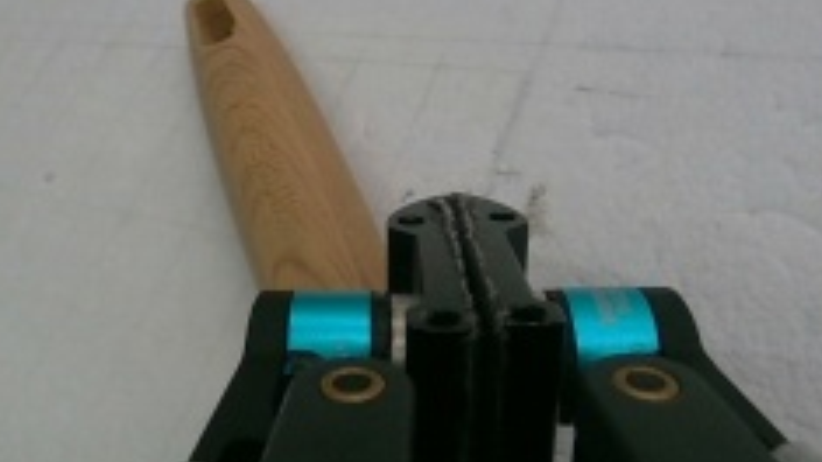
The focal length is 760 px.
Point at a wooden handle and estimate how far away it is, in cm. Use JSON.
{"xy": [313, 236], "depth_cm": 11.9}
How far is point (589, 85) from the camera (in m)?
0.146
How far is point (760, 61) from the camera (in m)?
0.136
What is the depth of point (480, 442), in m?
0.081
